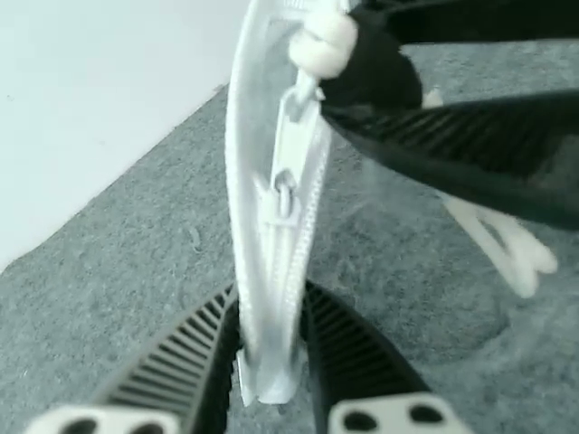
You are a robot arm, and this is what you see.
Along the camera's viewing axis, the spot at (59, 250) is 36.6 centimeters out.
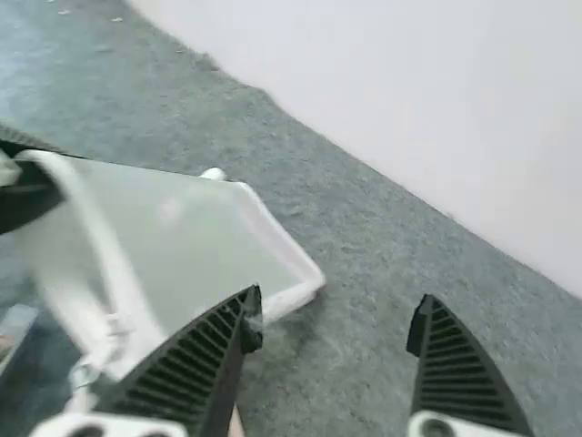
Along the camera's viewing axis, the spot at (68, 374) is 24.9 centimeters out.
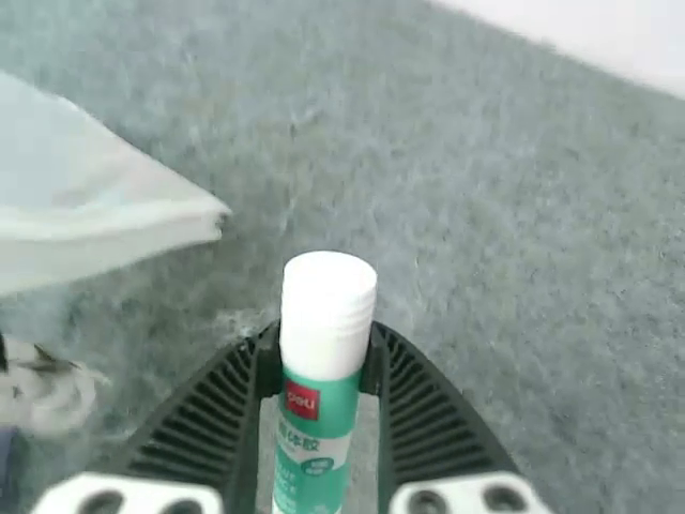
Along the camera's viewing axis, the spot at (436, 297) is 29.5 centimeters out.
